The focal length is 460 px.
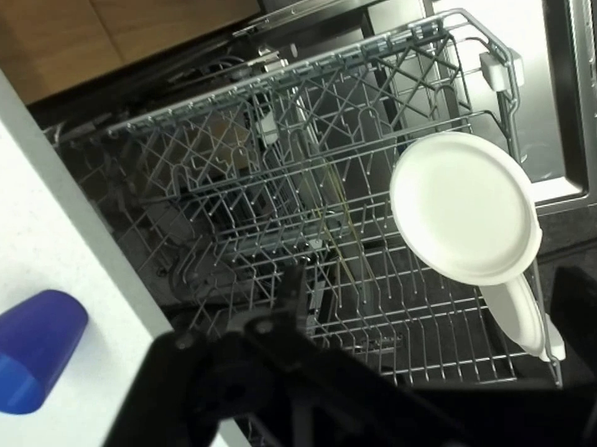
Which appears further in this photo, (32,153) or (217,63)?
(217,63)

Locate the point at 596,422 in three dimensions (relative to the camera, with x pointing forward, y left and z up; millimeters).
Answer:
(71, -49, -33)

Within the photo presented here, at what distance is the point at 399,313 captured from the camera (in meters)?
0.74

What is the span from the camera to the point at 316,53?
937mm

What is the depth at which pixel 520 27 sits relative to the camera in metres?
0.81

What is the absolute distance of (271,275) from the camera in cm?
70.1

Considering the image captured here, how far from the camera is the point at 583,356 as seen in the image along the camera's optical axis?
0.13 m

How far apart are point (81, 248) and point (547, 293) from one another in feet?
4.24

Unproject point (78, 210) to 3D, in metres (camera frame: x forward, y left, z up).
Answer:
(0.408, 0.187, 0.011)

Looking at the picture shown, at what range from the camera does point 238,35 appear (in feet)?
3.09

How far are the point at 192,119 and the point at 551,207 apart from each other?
780 millimetres

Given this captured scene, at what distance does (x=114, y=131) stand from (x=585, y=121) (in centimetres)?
82.7

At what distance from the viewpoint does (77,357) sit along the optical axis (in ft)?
1.54

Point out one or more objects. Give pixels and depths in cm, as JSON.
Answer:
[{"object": "dishwasher", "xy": [587, 125], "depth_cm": 84.5}]

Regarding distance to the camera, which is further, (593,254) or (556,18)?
(593,254)

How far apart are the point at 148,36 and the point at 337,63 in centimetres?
28.1

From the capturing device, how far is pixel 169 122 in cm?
51.8

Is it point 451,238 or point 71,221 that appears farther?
point 451,238
